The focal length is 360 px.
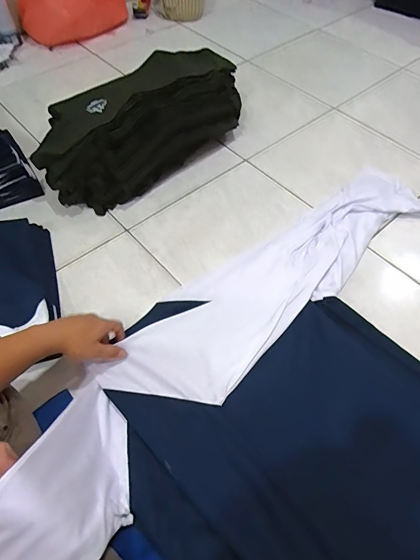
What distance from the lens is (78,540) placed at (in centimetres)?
42.7

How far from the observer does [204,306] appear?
0.737 meters

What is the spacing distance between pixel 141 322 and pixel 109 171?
0.399 metres

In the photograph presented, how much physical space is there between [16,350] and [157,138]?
620mm

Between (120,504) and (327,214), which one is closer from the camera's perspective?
(120,504)

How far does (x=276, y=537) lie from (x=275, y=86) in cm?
131.7

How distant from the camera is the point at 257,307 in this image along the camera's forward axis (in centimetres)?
73.2

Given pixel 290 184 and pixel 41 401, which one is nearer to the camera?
pixel 41 401

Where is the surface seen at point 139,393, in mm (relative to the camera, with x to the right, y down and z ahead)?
(-123, 199, 637)

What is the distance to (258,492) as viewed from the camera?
0.574 metres

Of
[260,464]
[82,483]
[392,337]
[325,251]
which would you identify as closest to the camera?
[82,483]

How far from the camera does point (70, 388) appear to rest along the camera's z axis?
0.675m

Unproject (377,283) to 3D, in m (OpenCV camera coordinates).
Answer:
(0.378, 0.009, 0.820)

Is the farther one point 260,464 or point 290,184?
point 290,184

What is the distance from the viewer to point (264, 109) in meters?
1.213

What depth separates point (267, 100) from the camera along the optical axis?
4.078 feet

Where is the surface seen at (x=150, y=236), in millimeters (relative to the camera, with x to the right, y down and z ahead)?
(-144, -106, 888)

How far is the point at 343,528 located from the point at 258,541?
0.134 meters

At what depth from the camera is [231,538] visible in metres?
0.552

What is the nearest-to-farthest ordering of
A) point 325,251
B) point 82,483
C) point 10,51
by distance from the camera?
point 82,483
point 325,251
point 10,51

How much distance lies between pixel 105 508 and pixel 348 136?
1135 mm

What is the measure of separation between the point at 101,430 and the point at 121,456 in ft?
0.171

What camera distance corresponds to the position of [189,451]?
60.1cm
